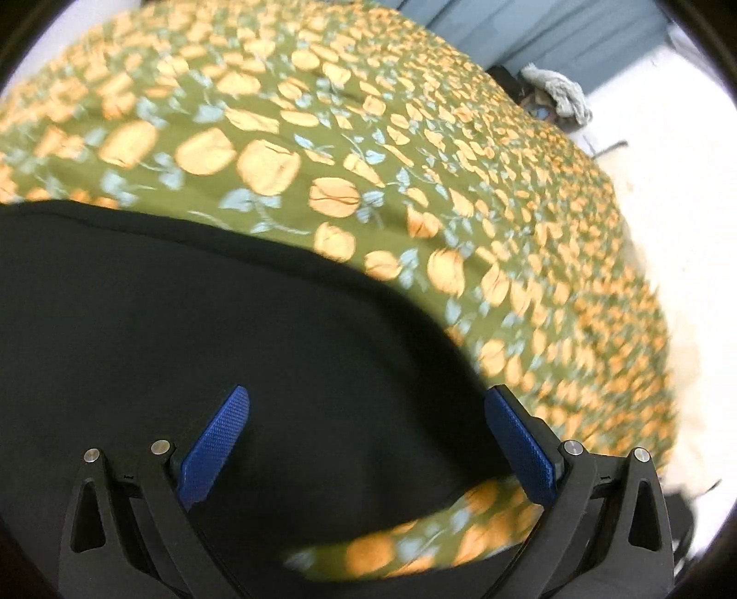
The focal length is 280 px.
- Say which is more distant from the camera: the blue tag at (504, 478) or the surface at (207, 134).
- I don't see the blue tag anywhere in the frame.
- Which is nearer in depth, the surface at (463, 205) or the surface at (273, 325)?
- In the depth comparison of the surface at (463, 205) and the surface at (273, 325), the closer one is the surface at (273, 325).
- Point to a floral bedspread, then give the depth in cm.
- (414, 161), 32.0 cm
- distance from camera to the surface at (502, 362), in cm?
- The estimated depth of the surface at (502, 362) from the camera is 29.4 cm.
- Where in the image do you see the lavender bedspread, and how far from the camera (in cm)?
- There isn't a lavender bedspread in this view.
